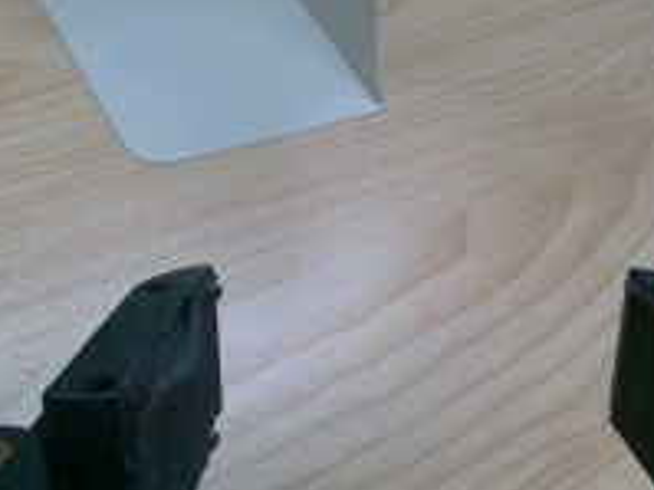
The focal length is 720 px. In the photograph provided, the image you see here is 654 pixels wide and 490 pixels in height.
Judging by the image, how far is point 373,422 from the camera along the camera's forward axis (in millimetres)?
171

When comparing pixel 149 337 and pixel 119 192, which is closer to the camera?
pixel 149 337

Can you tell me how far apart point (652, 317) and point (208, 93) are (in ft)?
0.53

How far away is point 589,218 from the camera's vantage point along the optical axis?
23.8 centimetres

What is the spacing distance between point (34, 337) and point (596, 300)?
0.16m

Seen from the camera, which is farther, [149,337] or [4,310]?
[4,310]

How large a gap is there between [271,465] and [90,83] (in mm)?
121

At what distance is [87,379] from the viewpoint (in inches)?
2.79

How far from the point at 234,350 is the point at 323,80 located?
4.16 inches

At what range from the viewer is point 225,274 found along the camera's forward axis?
0.18 metres

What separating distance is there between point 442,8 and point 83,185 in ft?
0.55

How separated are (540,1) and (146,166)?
202 millimetres

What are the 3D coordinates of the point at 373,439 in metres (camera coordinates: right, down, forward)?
(0.011, 0.046, 0.168)

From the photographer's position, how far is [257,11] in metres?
0.25

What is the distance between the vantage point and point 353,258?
7.85 inches

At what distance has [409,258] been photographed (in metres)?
0.20

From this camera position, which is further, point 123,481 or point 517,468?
point 517,468

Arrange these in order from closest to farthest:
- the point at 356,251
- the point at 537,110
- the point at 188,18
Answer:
1. the point at 356,251
2. the point at 188,18
3. the point at 537,110

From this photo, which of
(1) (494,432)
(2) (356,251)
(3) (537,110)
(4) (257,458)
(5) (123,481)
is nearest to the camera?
(5) (123,481)

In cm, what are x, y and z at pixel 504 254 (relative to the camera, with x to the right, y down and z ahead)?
(5.4, 0.3, 21.7)

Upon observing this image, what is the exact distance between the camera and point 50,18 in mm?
220

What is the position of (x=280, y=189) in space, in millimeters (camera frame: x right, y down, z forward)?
(-13, -16, 207)

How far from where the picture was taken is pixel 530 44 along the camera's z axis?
0.954 feet
